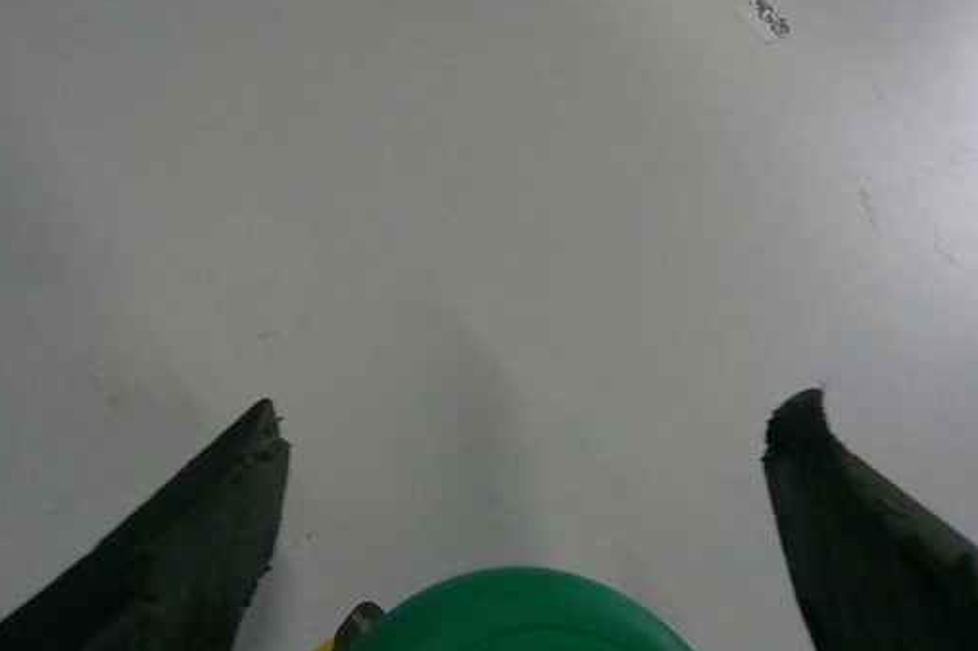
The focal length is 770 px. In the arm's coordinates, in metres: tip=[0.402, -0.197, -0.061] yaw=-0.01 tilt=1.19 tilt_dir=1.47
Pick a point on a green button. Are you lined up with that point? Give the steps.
Green button: at (519, 638)
Spot straight below the gripper: (443, 523)
Offset right in the image ≈ -0.005 m (as if seen from straight overhead; perspective puts the point's pixel right of the landing spot)
Offset up in the image ≈ -0.029 m
Image right, in the arm's axes = (cos(yaw), sin(yaw)) = (cos(-0.01), sin(-0.01)) = (1.000, -0.010)
Image up, in the arm's axes = (-sin(yaw), cos(yaw)) = (0.010, 1.000)
Move = offset right * image right + offset up * image up = -0.005 * (1.000, -0.010) + (-0.029) * (0.010, 1.000) = (-0.005, -0.029) m
Goal = tip + move = (0.402, -0.197) + (-0.005, -0.029) = (0.397, -0.226) m
Length of the move = sqrt((-0.005)^2 + (-0.029)^2) = 0.029 m
Lined up (within 0.02 m)? 0.029 >= 0.02, so no
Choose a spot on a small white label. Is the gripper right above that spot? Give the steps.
Small white label: at (765, 16)
Spot straight below the gripper: (443, 523)
Offset right in the image ≈ 0.108 m
Offset up in the image ≈ 0.182 m
Image right, in the arm's axes = (cos(yaw), sin(yaw)) = (cos(-0.01), sin(-0.01)) = (1.000, -0.010)
Image up, in the arm's axes = (-sin(yaw), cos(yaw)) = (0.010, 1.000)
Move = offset right * image right + offset up * image up = 0.108 * (1.000, -0.010) + 0.182 * (0.010, 1.000) = (0.110, 0.181) m
Goal = tip + move = (0.402, -0.197) + (0.110, 0.181) = (0.512, -0.016) m
Length of the move = sqrt(0.110^2 + 0.181^2) = 0.212 m
Lined up (within 0.02 m)? 0.212 >= 0.02, so no
